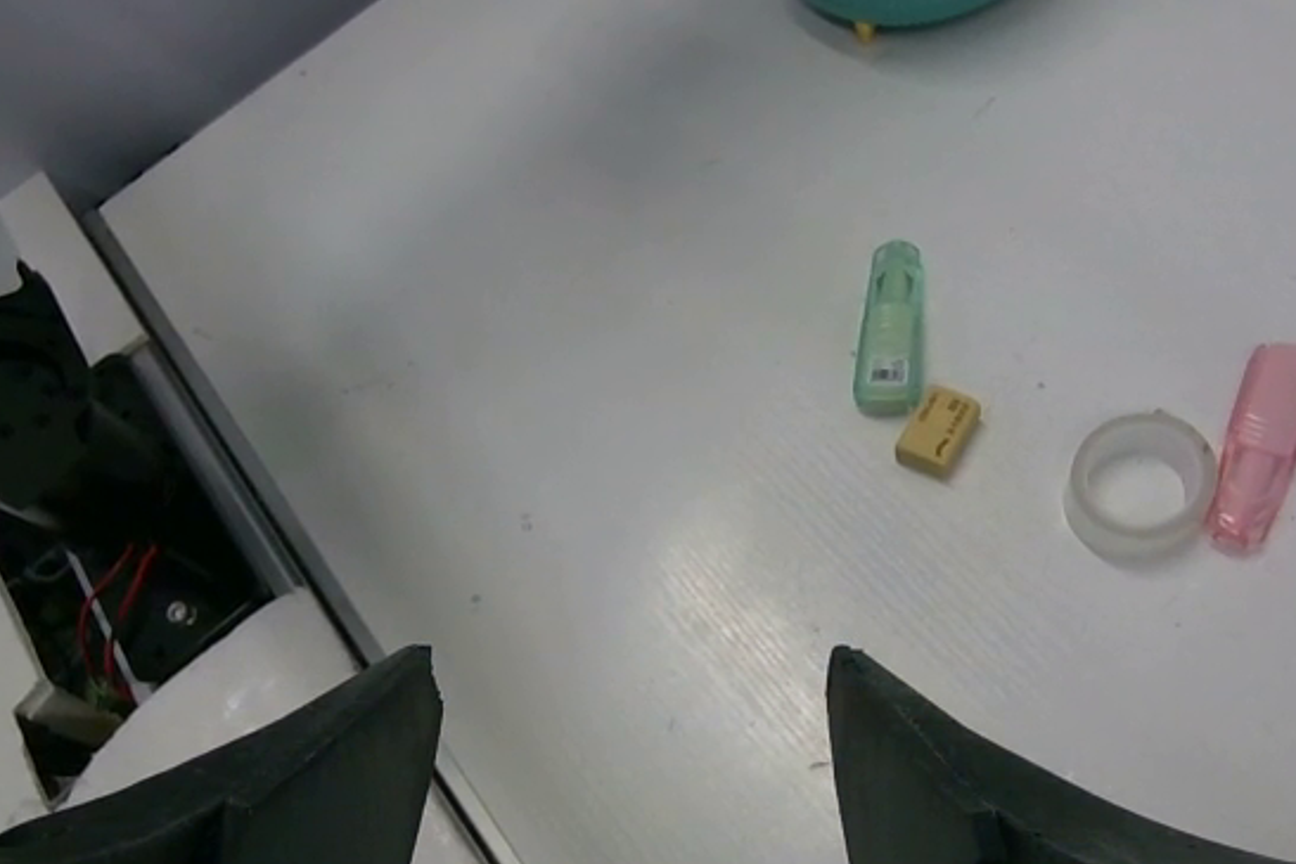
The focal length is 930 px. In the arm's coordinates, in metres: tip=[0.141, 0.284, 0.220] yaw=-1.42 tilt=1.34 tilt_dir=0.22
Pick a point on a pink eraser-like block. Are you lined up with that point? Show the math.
Pink eraser-like block: pixel (1264, 413)
Going straight down, the gripper lands at: (801, 856)
Offset right in the picture ≈ 0.181 m
Offset up in the picture ≈ 0.148 m
Picture right, in the arm's axes = (cos(yaw), sin(yaw)) = (cos(-1.42), sin(-1.42)) = (0.150, -0.989)
Picture up, in the arm's axes = (-sin(yaw), cos(yaw)) = (0.989, 0.150)
Move = offset right × picture right + offset up × picture up = 0.181 × (0.150, -0.989) + 0.148 × (0.989, 0.150) = (0.174, -0.157) m
Goal = tip + move = (0.141, 0.284) + (0.174, -0.157) = (0.315, 0.127) m
Length of the move = √(0.174² + (-0.157)²) = 0.234 m
Lined up (within 0.02 m)? 0.234 ≥ 0.02, so no
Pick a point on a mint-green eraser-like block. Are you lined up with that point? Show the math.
Mint-green eraser-like block: pixel (892, 327)
Going straight down, the gripper lands at: (801, 856)
Offset right in the picture ≈ 0.053 m
Offset up in the picture ≈ 0.208 m
Picture right, in the arm's axes = (cos(yaw), sin(yaw)) = (cos(-1.42), sin(-1.42)) = (0.150, -0.989)
Picture up, in the arm's axes = (-sin(yaw), cos(yaw)) = (0.989, 0.150)
Move = offset right × picture right + offset up × picture up = 0.053 × (0.150, -0.989) + 0.208 × (0.989, 0.150) = (0.214, -0.021) m
Goal = tip + move = (0.141, 0.284) + (0.214, -0.021) = (0.355, 0.263) m
Length of the move = √(0.214² + (-0.021)²) = 0.215 m
Lined up (within 0.02 m)? 0.215 ≥ 0.02, so no
